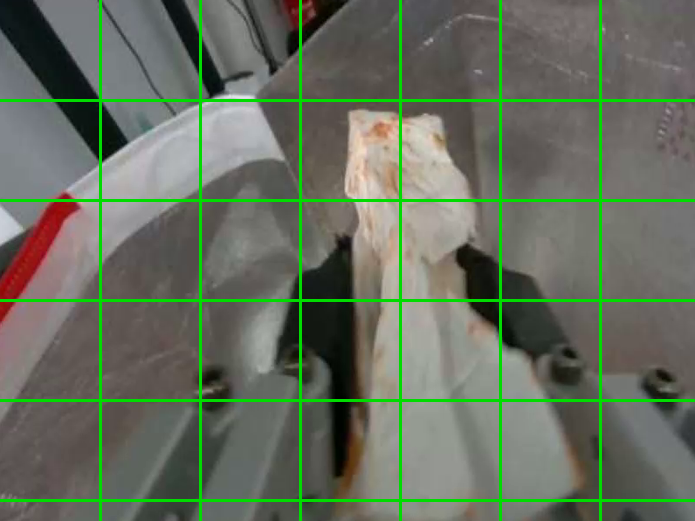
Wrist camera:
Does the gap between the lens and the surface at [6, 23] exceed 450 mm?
Yes.
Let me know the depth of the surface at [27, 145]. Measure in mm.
About 704 mm.
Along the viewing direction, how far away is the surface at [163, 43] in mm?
About 1130 mm.
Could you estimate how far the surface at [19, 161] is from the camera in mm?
About 687 mm.
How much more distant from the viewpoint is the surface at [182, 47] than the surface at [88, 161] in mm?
About 401 mm.
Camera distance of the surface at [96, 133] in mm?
About 724 mm.
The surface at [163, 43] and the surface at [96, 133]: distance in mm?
About 487 mm.
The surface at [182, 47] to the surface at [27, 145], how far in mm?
About 603 mm.
